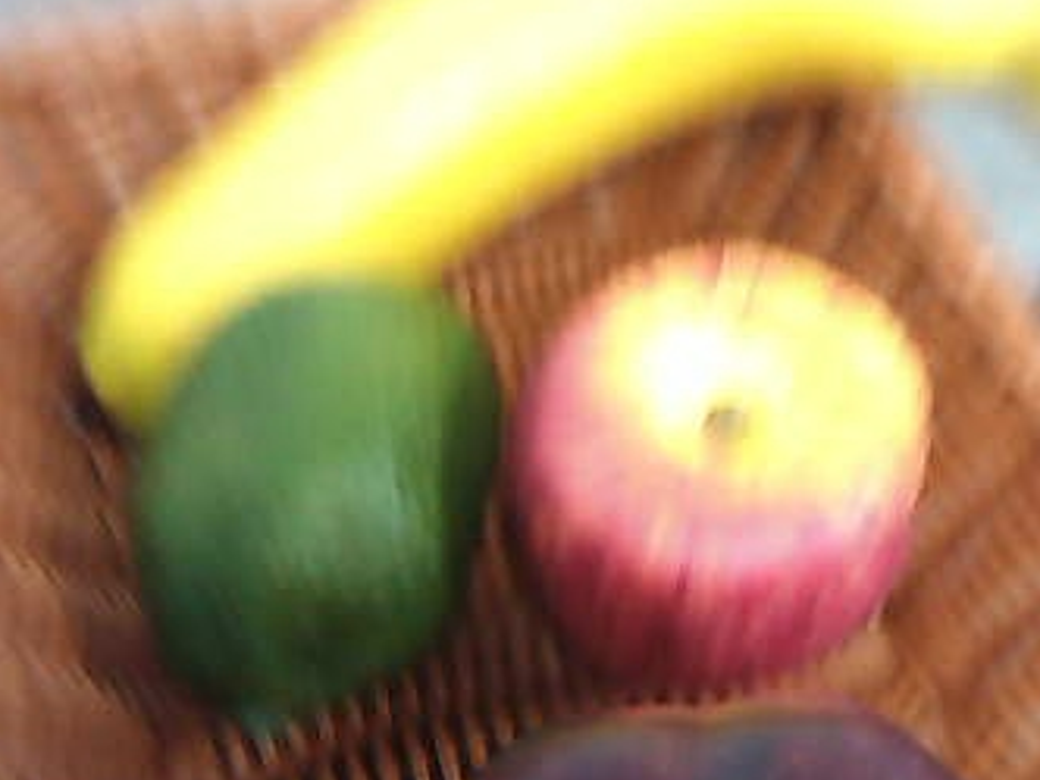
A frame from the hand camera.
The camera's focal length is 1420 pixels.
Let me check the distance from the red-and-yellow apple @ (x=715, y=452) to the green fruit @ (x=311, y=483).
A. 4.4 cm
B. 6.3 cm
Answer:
B.
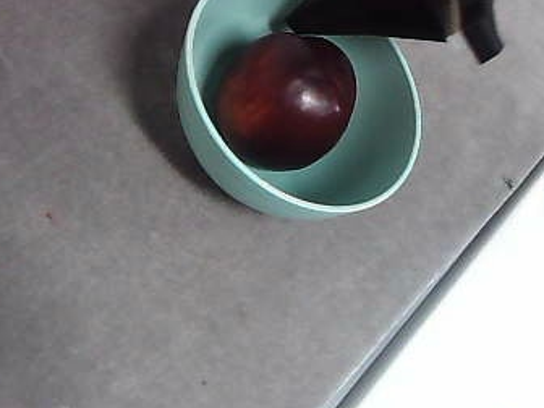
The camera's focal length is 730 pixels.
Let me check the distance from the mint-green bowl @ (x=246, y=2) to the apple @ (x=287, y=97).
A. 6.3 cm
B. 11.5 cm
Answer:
A.
